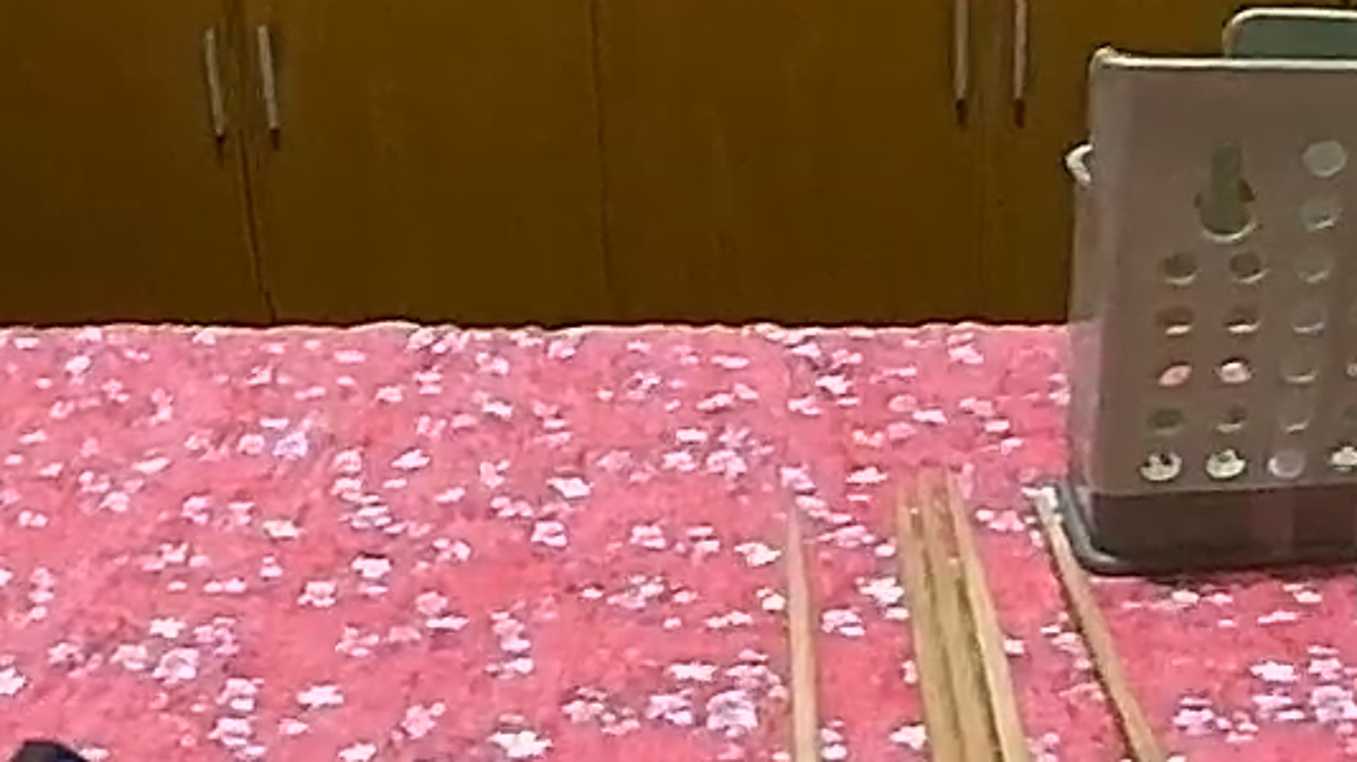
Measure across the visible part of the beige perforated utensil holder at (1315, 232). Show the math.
Actual size: about 15.4 cm
Edges: (1319, 562), (1332, 11)
Size in pixels = sqrt((1332 - 1319)^2 + (562 - 11)^2) = 551 px
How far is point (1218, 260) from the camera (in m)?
0.38
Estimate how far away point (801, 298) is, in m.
1.61
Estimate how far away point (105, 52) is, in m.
1.49
